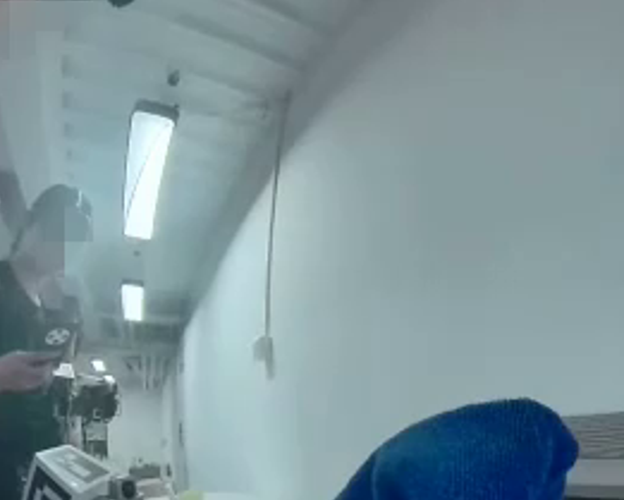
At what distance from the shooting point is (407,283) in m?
0.702

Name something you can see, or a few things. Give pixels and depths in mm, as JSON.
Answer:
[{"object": "cloth", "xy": [465, 479], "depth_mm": 78}]

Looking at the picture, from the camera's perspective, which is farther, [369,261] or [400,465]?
[369,261]

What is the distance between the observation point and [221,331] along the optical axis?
89.12 inches

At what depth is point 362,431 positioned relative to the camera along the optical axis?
742 mm

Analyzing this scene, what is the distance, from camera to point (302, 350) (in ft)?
3.681

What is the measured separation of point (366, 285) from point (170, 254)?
305.3cm

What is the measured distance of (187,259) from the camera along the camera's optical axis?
143.19 inches

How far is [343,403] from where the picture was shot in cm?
84.0

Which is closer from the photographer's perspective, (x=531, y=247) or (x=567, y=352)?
(x=567, y=352)

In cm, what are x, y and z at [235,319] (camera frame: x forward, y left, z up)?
(197.4, 40.1, -34.1)

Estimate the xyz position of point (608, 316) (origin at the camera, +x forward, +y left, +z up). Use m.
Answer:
(0.311, -0.327, -0.059)

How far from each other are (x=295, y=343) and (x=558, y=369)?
0.914 metres

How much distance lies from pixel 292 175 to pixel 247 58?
722mm

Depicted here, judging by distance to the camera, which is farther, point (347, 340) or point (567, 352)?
point (347, 340)

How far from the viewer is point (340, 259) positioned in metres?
1.000

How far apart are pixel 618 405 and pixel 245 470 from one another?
167.2cm

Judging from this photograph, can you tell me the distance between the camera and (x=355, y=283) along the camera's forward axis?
35.40 inches
